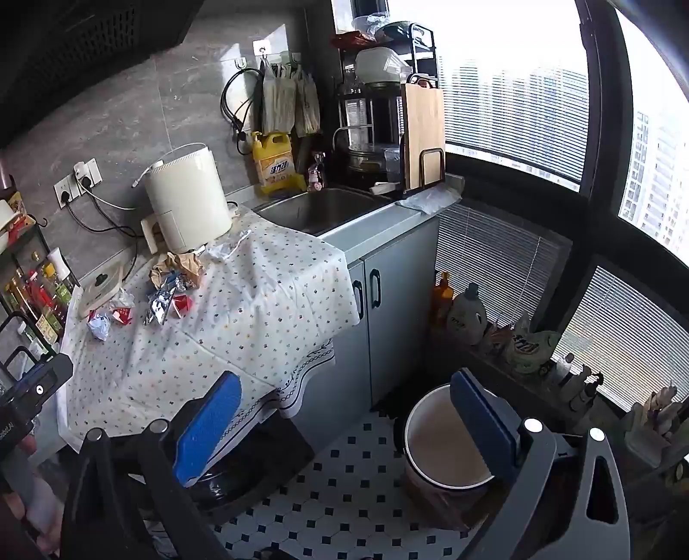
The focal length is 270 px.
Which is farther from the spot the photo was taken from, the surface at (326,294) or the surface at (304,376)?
The surface at (304,376).

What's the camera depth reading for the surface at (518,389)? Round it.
81cm.

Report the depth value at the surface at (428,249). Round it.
79cm.

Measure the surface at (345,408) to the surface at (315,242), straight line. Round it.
67cm.

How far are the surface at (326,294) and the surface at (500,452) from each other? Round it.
48cm.

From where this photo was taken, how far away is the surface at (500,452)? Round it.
7cm.

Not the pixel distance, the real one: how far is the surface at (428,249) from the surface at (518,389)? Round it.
65cm.

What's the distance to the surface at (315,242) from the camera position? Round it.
56cm.

